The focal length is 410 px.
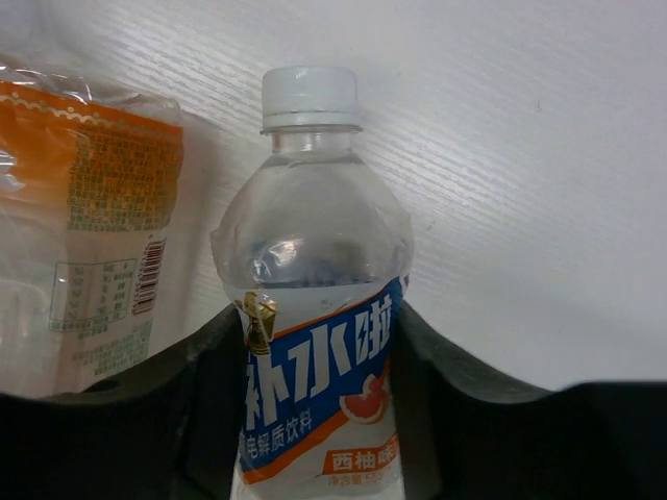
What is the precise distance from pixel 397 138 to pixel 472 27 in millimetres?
52

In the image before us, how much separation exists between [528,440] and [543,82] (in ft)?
0.550

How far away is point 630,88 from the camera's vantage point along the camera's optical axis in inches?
6.75

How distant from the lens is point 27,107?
9.9 cm

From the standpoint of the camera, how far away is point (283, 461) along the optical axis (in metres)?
0.119

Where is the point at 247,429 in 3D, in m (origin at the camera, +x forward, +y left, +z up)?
(0.118, 0.025, -0.051)

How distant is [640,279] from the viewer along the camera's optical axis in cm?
19.2

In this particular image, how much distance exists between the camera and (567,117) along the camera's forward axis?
172mm

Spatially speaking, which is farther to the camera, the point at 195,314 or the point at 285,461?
the point at 195,314

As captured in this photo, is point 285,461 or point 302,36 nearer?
point 285,461

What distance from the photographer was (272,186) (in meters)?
0.124

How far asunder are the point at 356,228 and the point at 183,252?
0.087 m

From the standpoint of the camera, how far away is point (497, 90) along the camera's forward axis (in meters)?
0.167

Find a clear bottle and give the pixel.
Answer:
(312,302)

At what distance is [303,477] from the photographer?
0.120 meters

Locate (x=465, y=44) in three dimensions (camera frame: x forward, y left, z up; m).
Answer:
(0.162, -0.052, 0.083)

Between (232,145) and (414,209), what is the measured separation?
0.260ft

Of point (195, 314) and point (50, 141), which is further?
point (195, 314)
